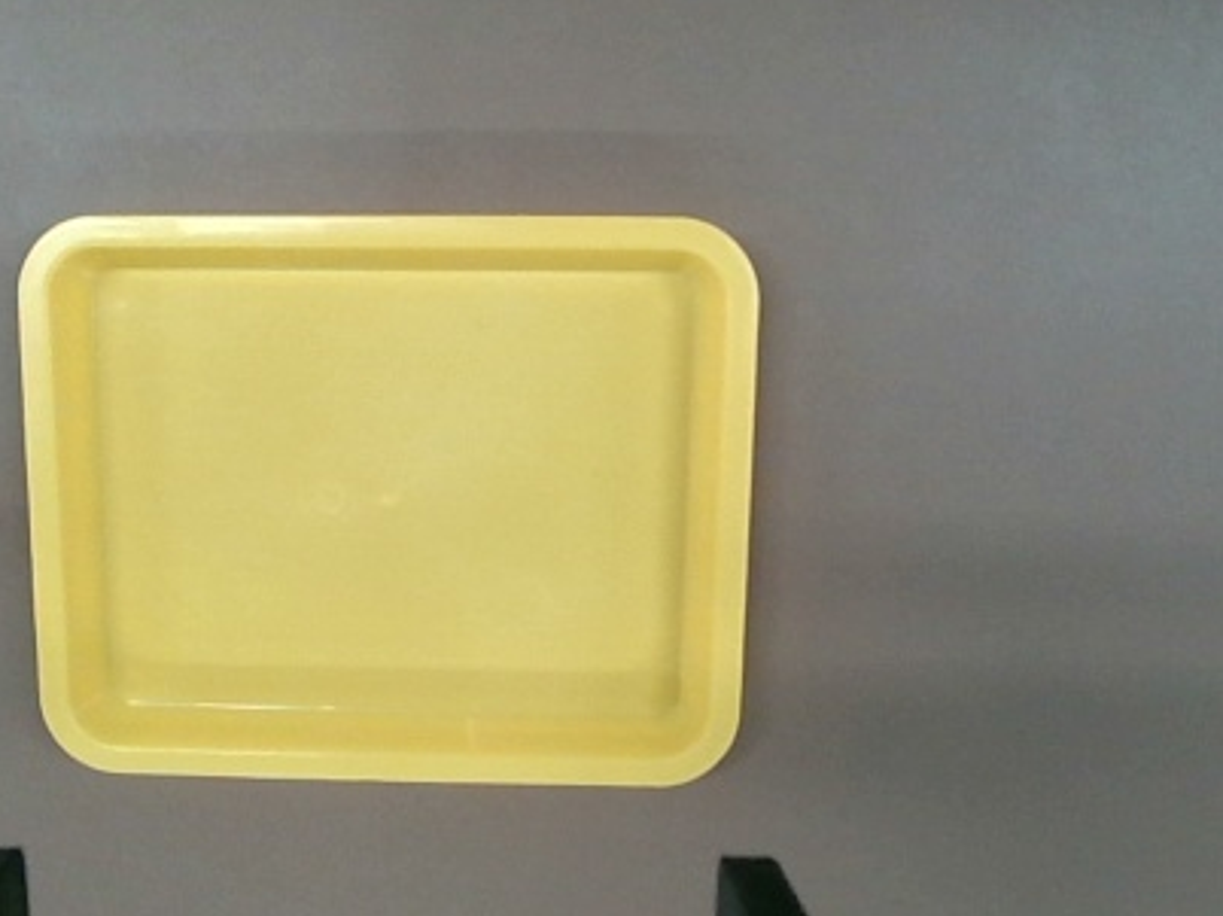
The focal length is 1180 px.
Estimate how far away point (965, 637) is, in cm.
56.7
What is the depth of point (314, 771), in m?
0.56
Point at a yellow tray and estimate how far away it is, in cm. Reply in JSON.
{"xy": [397, 500], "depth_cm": 56.9}
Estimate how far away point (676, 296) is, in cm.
54.7
